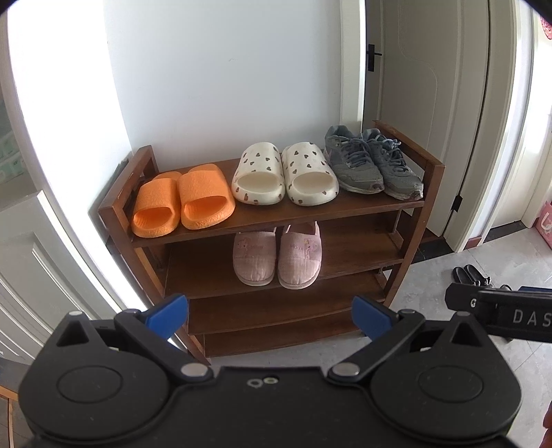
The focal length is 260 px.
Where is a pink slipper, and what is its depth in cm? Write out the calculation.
Pixel: (299, 263)
Endpoints: (279, 255), (321, 255)
Span in the image = 321 - 279 = 42 px
Physical span ~ 9.9 cm
Distance from the camera = focal length * physical span / span in the image = 260 * 9.9 / 42 = 61.3 cm
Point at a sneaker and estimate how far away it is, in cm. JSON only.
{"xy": [347, 154], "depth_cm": 52.6}
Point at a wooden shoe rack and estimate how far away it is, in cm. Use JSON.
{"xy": [233, 318], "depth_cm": 71.5}
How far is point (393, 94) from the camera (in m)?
1.24
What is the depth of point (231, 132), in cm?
64.5
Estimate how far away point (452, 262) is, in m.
1.18
